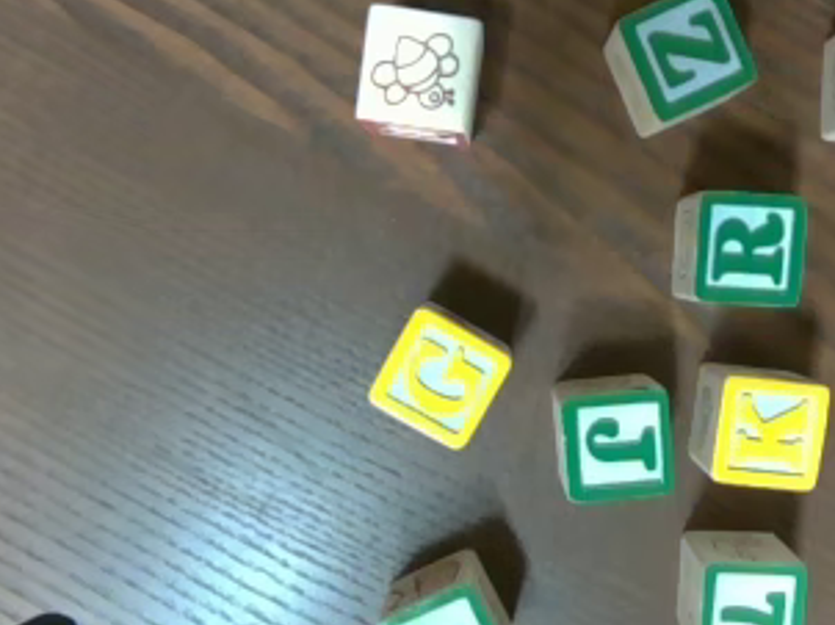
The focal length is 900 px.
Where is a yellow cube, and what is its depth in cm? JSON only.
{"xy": [443, 374], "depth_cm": 24.5}
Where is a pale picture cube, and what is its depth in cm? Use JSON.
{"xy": [427, 45], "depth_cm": 23.6}
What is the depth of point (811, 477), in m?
0.249
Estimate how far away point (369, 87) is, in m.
0.237
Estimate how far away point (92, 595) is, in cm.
27.9
